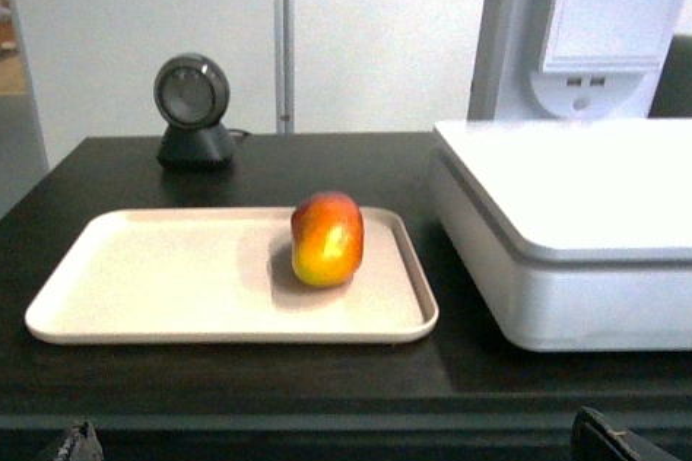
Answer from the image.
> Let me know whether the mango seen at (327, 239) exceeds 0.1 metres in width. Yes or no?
no
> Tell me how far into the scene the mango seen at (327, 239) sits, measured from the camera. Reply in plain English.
Depth: 0.450 metres.
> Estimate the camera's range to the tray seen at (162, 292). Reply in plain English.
Roughly 0.477 metres from the viewpoint.
